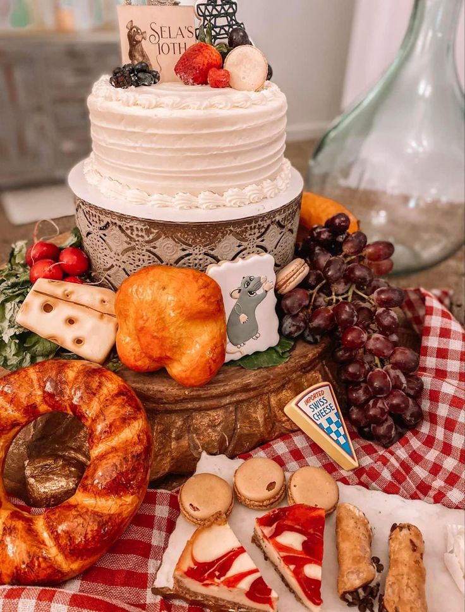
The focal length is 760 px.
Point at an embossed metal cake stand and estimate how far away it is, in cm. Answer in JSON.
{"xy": [181, 232], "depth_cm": 70.9}
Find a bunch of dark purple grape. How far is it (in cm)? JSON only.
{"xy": [356, 327], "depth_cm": 77.0}
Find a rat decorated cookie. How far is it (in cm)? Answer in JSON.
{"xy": [248, 304], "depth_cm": 73.9}
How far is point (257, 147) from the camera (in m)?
0.716
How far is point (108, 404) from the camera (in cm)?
66.6
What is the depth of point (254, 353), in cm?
75.7
